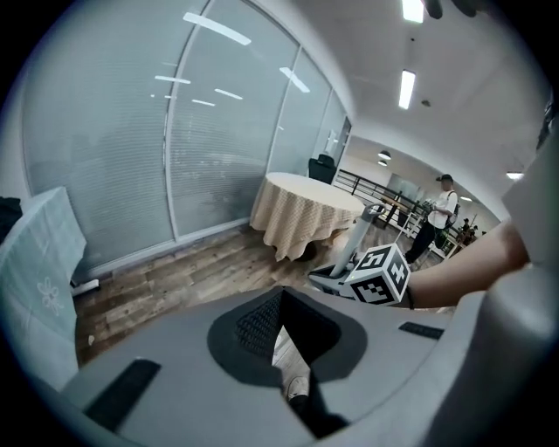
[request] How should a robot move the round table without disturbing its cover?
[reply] It should push or lift the table slowly by its frame, keeping clear of the hanging cloth so it doesn't snag.
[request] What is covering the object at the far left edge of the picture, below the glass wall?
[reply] It is a light blue cloth with a pale flower design.
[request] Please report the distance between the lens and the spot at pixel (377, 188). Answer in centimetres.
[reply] 374.7
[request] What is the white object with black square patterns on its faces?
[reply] It is a cube-shaped marker with black and white printed patterns.
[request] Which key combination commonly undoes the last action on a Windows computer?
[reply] Ctrl+Z
